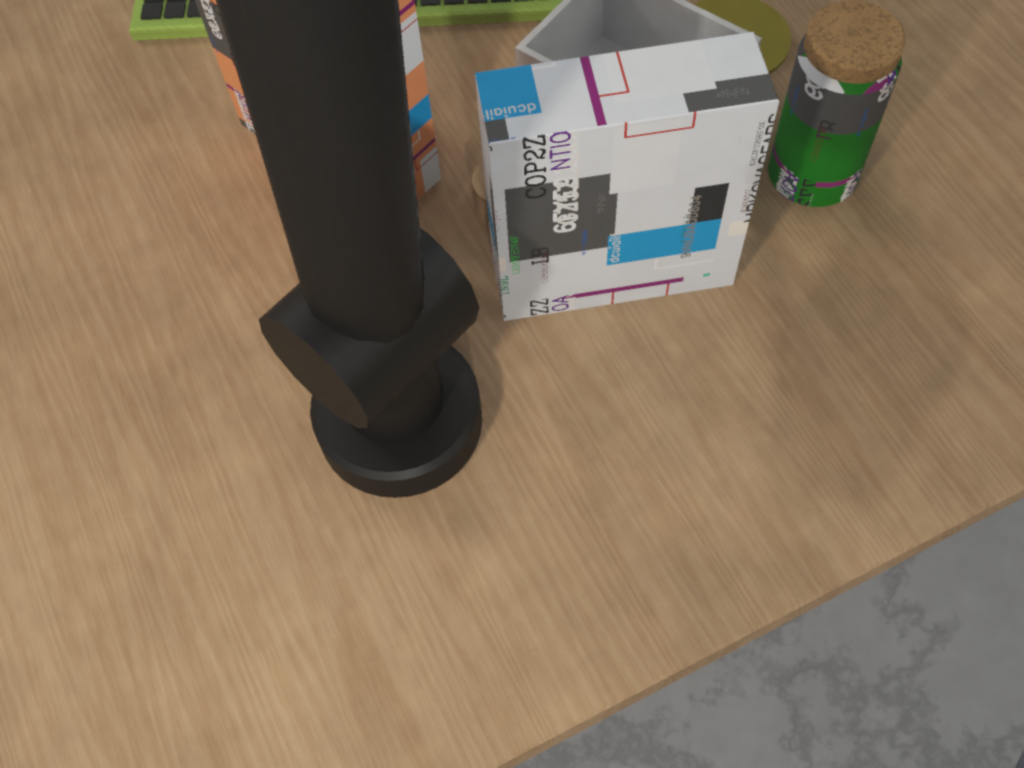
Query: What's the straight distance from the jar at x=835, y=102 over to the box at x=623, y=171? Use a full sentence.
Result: In the real scene, the jar at x=835, y=102 and the box at x=623, y=171 are separated by 16.2 centimetres, point to point.
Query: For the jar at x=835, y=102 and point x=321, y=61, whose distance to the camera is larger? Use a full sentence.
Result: Between the jar at x=835, y=102 and point x=321, y=61, the object deeper in the scene is the jar at x=835, y=102.
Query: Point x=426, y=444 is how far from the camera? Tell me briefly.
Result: The range from the camera to point x=426, y=444 is 66.6 centimetres.
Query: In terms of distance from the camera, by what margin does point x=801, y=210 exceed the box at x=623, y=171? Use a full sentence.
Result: The extra depth of point x=801, y=210 over the box at x=623, y=171 is 15.7 centimetres.
